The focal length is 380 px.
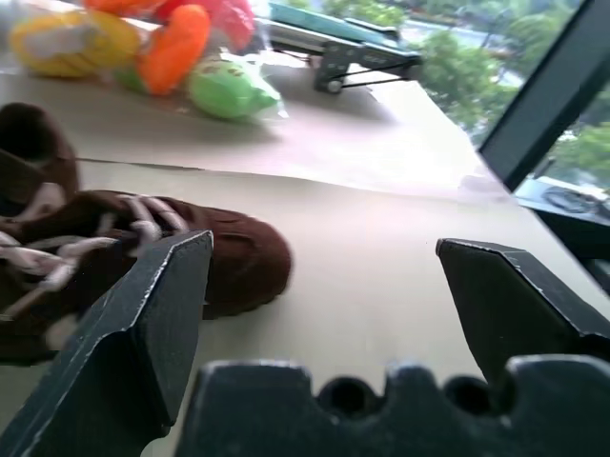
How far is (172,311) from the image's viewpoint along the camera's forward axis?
0.236ft

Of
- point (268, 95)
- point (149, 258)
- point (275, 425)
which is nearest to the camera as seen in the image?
point (275, 425)

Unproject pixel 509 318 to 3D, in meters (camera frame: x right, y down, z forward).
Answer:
(0.042, 0.018, 0.074)

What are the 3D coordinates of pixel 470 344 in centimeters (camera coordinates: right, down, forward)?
(4.1, 2.8, 9.1)

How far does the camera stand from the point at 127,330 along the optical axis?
0.057 meters

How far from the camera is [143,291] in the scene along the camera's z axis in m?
0.065

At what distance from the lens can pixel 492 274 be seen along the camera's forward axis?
8.0 cm

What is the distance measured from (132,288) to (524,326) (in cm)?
7.3

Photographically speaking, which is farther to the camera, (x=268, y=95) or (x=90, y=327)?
(x=268, y=95)

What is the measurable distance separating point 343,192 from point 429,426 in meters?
0.287

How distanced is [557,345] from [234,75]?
1.092ft

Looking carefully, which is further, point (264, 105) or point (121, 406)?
point (264, 105)

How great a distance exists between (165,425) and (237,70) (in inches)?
12.86

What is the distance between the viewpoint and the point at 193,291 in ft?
0.284

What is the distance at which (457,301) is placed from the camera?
0.097 meters

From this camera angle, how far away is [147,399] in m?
0.064

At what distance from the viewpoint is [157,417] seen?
0.066 metres

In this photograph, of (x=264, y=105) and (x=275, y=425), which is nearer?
(x=275, y=425)

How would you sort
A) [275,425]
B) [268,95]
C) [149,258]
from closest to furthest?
[275,425], [149,258], [268,95]

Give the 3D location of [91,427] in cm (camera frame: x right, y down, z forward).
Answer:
(-3.0, 2.9, 5.4)

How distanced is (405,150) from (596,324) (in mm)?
402

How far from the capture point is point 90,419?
54mm

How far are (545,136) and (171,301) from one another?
924 millimetres
